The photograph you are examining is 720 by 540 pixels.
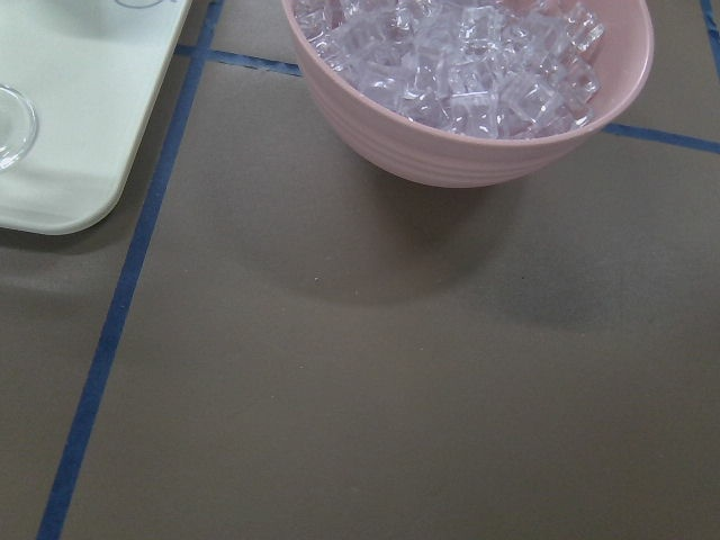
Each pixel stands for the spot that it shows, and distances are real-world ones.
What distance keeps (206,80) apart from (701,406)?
368mm

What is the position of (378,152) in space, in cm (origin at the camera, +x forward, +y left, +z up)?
(27.4, -0.9, 6.3)

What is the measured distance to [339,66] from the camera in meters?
0.279

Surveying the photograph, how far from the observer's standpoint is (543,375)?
29.8 cm

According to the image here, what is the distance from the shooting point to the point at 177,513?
9.71 inches

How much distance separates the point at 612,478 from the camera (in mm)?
280

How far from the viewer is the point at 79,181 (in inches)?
11.99

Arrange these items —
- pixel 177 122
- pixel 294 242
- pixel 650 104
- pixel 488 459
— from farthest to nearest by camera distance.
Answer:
1. pixel 650 104
2. pixel 177 122
3. pixel 294 242
4. pixel 488 459

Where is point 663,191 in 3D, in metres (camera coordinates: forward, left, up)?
(0.362, -0.210, 0.056)

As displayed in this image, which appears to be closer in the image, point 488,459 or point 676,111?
point 488,459

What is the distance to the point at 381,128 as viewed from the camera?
250 millimetres

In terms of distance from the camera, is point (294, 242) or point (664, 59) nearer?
point (294, 242)

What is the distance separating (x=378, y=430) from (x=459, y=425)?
0.044 m

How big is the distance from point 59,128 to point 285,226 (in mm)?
151

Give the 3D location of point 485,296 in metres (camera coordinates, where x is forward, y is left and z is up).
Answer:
(0.312, -0.074, -0.014)

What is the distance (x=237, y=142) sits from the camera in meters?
0.333

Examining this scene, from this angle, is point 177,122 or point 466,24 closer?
point 466,24

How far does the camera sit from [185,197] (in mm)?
313

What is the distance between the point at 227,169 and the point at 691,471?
0.319 m

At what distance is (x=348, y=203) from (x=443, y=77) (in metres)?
0.092

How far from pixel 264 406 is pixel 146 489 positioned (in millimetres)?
66

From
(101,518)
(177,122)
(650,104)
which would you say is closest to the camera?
(101,518)

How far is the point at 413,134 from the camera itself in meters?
0.243
